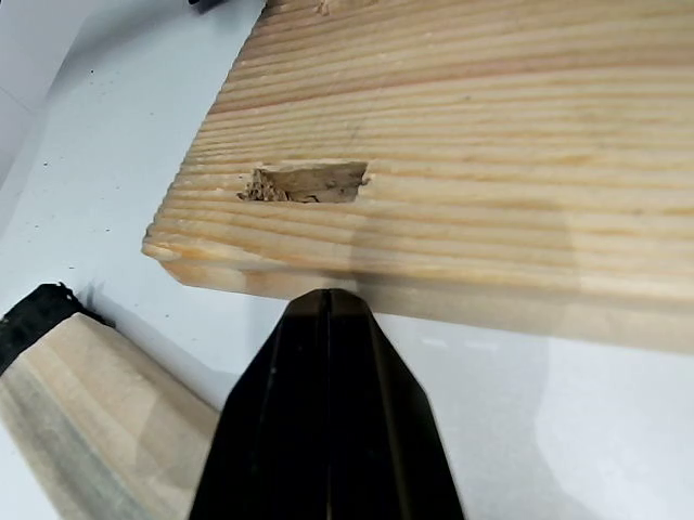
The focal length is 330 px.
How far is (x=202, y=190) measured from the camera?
0.11 meters

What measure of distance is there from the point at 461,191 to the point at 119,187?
0.552 ft

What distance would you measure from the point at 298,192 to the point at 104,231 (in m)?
0.11

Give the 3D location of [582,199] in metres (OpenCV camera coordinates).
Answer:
(0.054, -0.017, 0.072)

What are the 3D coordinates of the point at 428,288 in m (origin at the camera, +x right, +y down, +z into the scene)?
(0.023, 0.002, 0.082)

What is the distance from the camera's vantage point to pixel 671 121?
0.236ft

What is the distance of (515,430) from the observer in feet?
0.25

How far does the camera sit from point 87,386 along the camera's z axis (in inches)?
4.39

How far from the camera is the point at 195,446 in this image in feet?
0.30

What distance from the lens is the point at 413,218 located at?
0.280 ft

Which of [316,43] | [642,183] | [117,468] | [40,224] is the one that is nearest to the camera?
[642,183]

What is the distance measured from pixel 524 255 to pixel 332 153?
0.06 meters

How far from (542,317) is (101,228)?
185 mm

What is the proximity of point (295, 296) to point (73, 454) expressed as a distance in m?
0.09

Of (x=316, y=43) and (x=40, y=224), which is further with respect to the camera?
(x=40, y=224)

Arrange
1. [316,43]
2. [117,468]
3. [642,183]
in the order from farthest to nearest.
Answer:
[316,43] → [117,468] → [642,183]

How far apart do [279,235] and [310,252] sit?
10 millimetres

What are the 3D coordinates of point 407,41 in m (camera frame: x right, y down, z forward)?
(0.025, -0.082, 0.114)

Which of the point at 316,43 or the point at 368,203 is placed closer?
the point at 368,203

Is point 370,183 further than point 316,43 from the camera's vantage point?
No

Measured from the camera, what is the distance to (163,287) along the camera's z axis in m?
0.13

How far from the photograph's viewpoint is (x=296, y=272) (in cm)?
9.0

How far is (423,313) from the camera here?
93mm
